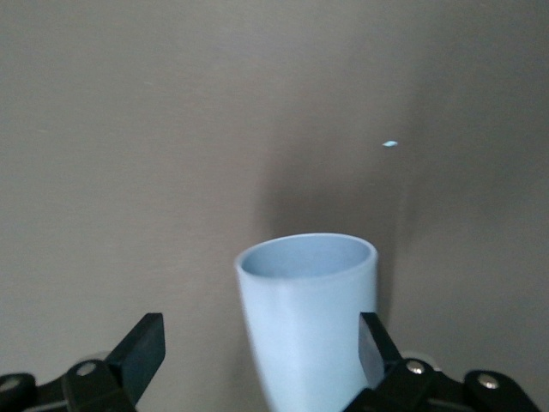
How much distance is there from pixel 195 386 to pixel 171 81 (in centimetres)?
21.9

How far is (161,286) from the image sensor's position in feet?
0.781

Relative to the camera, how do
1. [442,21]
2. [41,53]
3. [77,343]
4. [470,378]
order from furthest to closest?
[77,343]
[41,53]
[442,21]
[470,378]

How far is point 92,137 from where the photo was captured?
22.9cm

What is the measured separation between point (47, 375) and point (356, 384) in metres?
0.238

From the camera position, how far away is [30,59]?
0.225 m

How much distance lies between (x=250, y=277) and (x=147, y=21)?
0.181 m

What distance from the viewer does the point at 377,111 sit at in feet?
0.694

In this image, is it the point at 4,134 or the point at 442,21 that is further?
the point at 4,134

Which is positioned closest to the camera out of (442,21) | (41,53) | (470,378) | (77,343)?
(470,378)

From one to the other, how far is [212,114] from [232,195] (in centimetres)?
5.5

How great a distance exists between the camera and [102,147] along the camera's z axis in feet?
0.752

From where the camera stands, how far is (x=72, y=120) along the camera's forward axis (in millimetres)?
228

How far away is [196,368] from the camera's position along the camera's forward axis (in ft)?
0.801

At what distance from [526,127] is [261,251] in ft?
0.599

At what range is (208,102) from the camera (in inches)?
8.64

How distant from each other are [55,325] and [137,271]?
0.081 meters

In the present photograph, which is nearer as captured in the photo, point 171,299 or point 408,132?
point 408,132

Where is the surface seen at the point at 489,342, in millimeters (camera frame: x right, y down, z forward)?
(145, 92, 224)

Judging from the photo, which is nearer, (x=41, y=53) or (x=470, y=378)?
(x=470, y=378)

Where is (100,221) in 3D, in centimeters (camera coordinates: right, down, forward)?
(-12.6, 1.0, 23.6)

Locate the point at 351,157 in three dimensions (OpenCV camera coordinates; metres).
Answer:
(0.048, -0.032, 0.217)

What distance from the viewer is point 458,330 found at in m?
0.225
